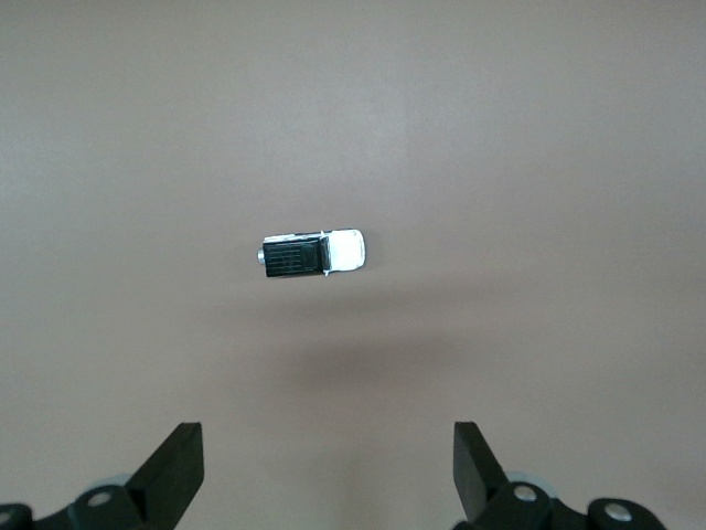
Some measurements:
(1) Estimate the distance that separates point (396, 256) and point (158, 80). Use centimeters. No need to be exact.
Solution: 37 cm.
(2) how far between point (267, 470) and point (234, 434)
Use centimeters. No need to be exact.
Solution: 7 cm.
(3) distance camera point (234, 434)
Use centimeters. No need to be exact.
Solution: 61 cm.
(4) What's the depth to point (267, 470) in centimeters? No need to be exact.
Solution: 62 cm.
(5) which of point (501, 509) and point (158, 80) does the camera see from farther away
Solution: Point (158, 80).
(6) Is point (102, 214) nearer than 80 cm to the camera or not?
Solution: Yes.
